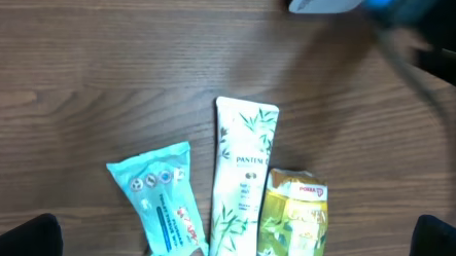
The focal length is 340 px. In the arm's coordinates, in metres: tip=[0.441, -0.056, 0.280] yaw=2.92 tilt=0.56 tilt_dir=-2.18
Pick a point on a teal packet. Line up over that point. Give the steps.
Teal packet: at (152, 175)
Where the gripper would land: (172, 160)
Offset right in the picture ≈ -0.020 m
Offset up in the picture ≈ -0.014 m
Picture right, in the arm's axes = (cos(yaw), sin(yaw)) = (cos(2.92), sin(2.92)) = (-0.976, 0.220)
Picture up, in the arm's axes = (-sin(yaw), cos(yaw)) = (-0.220, -0.976)
Move = offset right × picture right + offset up × picture up = -0.020 × (-0.976, 0.220) + (-0.014) × (-0.220, -0.976) = (0.023, 0.009) m
New position = tip + move = (0.441, -0.056) + (0.023, 0.009) = (0.464, -0.047) m
Length of the move = √(0.023² + 0.009²) = 0.025 m
Lined up to begin with (within 0.02 m)? 0.025 ≥ 0.02, so no
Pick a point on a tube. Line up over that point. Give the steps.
Tube: at (246, 117)
Where the gripper would land: (172, 160)
Offset right in the picture ≈ 0.081 m
Offset up in the picture ≈ 0.047 m
Picture right, in the arm's axes = (cos(yaw), sin(yaw)) = (cos(2.92), sin(2.92)) = (-0.976, 0.220)
Picture up, in the arm's axes = (-sin(yaw), cos(yaw)) = (-0.220, -0.976)
Move = offset right × picture right + offset up × picture up = 0.081 × (-0.976, 0.220) + 0.047 × (-0.220, -0.976) = (-0.089, -0.028) m
New position = tip + move = (0.441, -0.056) + (-0.089, -0.028) = (0.352, -0.084) m
Length of the move = √((-0.089)² + (-0.028)²) = 0.093 m
Lined up to begin with (within 0.02 m)? 0.093 ≥ 0.02, so no
